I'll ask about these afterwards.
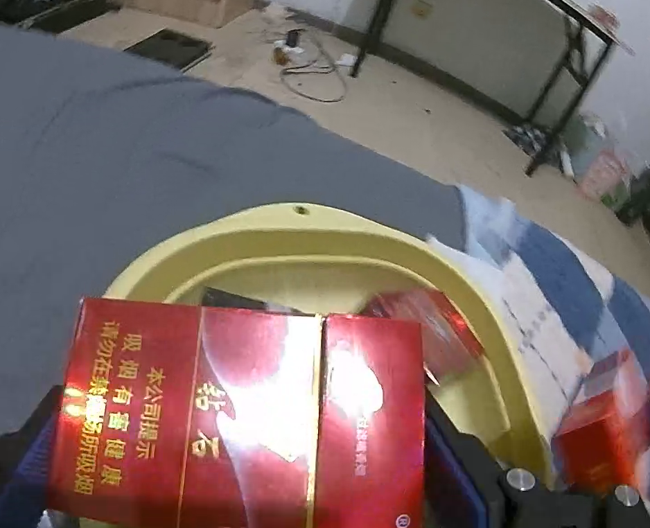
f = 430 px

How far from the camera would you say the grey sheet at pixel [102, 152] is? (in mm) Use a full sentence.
In camera coordinates, the grey sheet at pixel [102, 152] has a depth of 282 millimeters.
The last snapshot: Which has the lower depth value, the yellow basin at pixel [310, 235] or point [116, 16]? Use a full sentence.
Of point [116, 16] and the yellow basin at pixel [310, 235], the one nearer the lens is the yellow basin at pixel [310, 235].
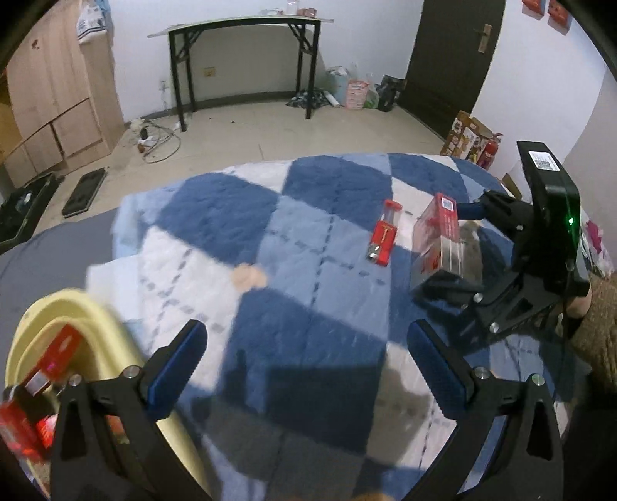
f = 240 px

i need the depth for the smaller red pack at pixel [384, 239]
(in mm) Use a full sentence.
Relative to the camera, the smaller red pack at pixel [384, 239] sits at a depth of 220 millimeters.
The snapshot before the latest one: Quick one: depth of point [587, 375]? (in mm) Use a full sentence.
The distance from the camera to point [587, 375] is 310 millimeters.
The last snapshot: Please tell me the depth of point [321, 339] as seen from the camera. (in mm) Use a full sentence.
The camera's distance to point [321, 339] comes out to 178 millimeters.
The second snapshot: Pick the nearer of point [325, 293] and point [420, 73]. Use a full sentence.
Weighing point [325, 293] against point [420, 73] for camera distance, the nearer is point [325, 293].
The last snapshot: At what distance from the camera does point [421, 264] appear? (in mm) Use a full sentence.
As far as I can tell, point [421, 264] is 192 millimeters from the camera.
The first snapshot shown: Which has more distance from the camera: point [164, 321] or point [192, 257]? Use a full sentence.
Between point [192, 257] and point [164, 321], the more distant from the lens is point [192, 257].
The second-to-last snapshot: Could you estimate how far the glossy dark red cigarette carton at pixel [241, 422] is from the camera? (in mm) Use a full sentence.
The glossy dark red cigarette carton at pixel [241, 422] appears at a camera distance of 88 millimeters.
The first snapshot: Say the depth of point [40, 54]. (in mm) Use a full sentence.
Point [40, 54] has a depth from the camera of 322 millimeters.
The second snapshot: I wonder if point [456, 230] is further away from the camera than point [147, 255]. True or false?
False.
